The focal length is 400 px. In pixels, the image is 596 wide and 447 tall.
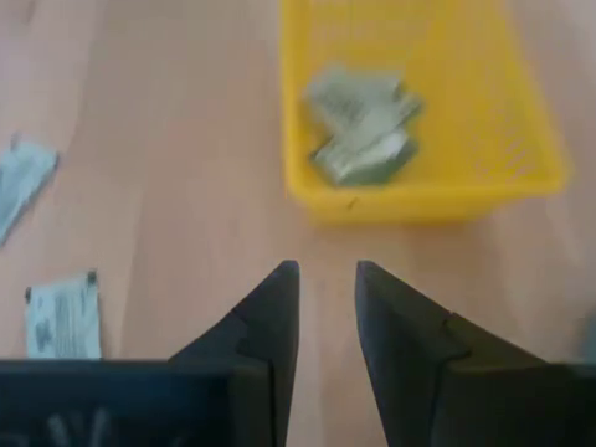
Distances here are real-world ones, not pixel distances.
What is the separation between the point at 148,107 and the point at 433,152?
17.1cm

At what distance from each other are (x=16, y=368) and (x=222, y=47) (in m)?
0.264

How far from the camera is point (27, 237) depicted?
20.3 cm

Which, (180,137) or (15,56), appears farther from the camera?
(15,56)

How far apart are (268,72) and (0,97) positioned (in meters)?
0.166

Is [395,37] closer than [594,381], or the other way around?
[594,381]

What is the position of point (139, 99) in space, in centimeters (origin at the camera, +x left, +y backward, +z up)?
(9.7, -24.3, 7.6)

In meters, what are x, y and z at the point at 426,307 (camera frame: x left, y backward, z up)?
(-0.025, -0.079, -0.016)

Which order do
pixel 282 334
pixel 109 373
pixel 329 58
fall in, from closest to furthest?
1. pixel 109 373
2. pixel 282 334
3. pixel 329 58

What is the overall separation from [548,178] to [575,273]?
7.1 centimetres

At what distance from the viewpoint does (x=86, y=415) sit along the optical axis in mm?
35

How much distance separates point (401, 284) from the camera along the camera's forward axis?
3.55 inches

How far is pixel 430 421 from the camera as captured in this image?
6.6 centimetres

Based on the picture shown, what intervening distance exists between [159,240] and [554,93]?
0.836ft

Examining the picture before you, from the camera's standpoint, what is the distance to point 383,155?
0.712 ft

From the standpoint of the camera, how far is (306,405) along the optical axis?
0.577 ft

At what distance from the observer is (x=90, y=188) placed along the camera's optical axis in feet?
0.710

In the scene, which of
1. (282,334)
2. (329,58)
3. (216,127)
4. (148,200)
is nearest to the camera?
(282,334)

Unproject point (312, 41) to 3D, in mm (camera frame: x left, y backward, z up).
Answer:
(-9, -254, 115)

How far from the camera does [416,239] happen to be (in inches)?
8.29

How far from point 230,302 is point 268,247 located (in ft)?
0.110

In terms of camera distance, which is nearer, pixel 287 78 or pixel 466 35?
pixel 287 78

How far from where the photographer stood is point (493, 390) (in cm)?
5.0
